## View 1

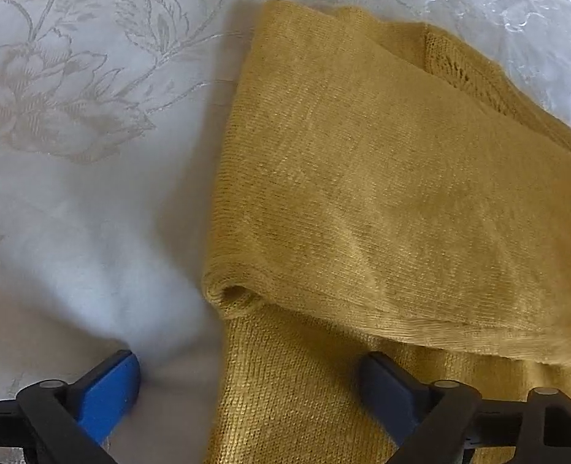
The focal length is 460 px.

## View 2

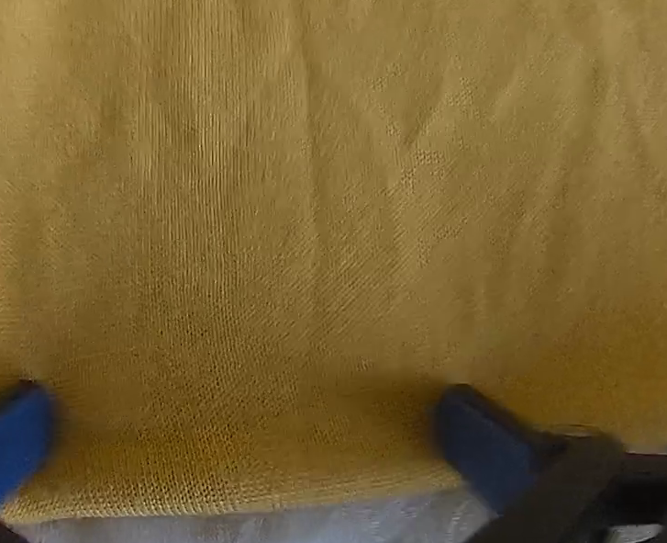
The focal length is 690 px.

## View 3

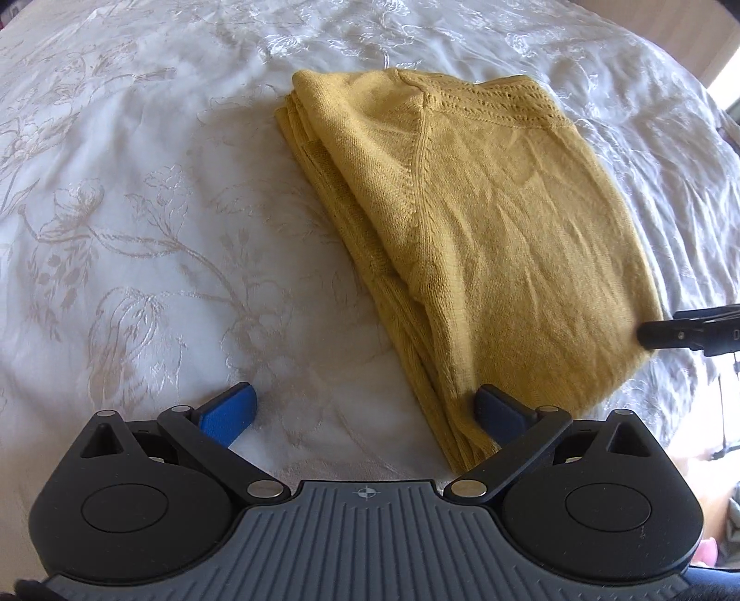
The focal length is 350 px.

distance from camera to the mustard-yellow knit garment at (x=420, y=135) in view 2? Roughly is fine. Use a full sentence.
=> The distance from the camera to the mustard-yellow knit garment at (x=420, y=135) in view 2 is 151 mm.
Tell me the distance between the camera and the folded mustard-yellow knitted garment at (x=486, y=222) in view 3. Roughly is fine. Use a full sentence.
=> The camera sees the folded mustard-yellow knitted garment at (x=486, y=222) in view 3 at a depth of 152 mm.
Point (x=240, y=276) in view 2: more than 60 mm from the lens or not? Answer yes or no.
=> yes
